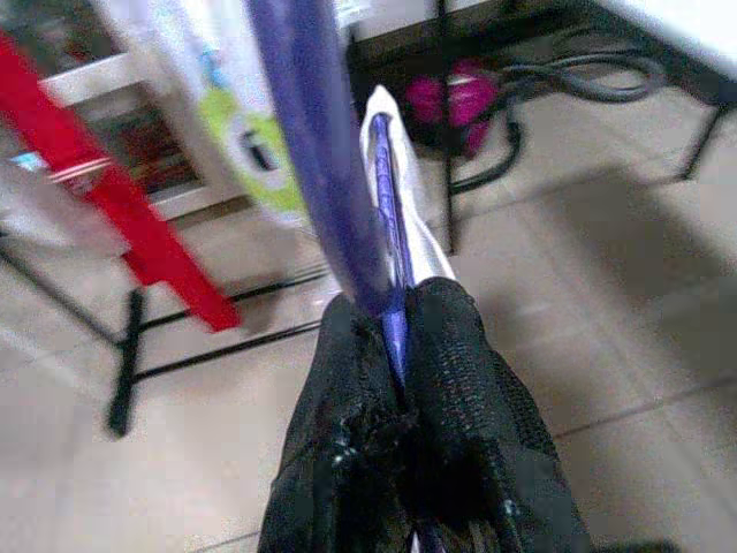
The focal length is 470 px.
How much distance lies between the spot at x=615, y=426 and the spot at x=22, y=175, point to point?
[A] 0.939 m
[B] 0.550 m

[A] 0.939 m

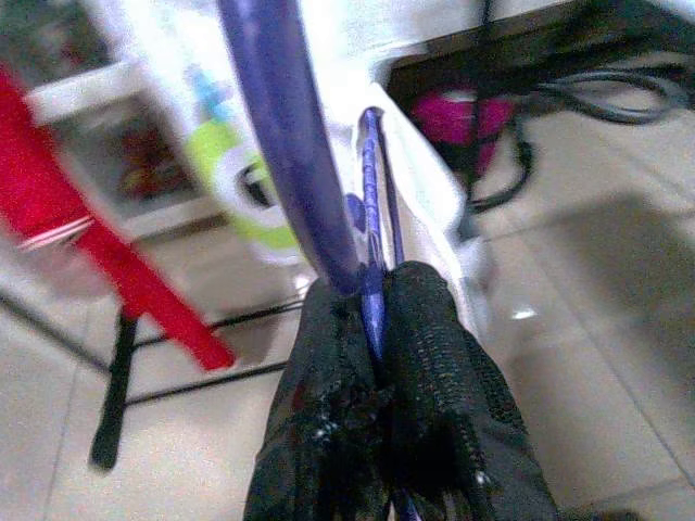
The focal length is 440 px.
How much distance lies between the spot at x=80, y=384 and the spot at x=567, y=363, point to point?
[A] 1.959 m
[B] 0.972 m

[B] 0.972 m

